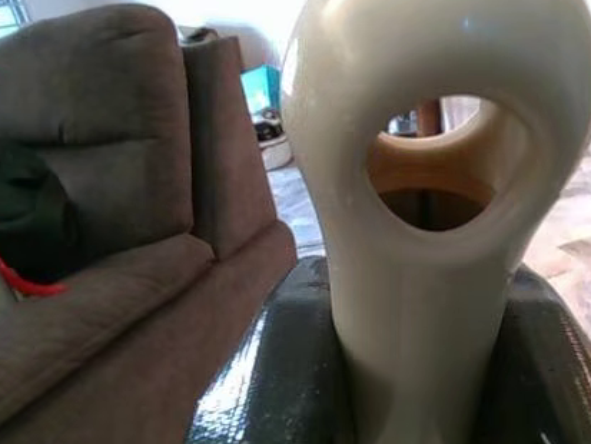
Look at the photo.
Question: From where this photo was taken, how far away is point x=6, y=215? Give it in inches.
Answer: ~36.2 in

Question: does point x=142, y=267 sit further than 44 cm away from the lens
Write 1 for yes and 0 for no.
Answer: 1

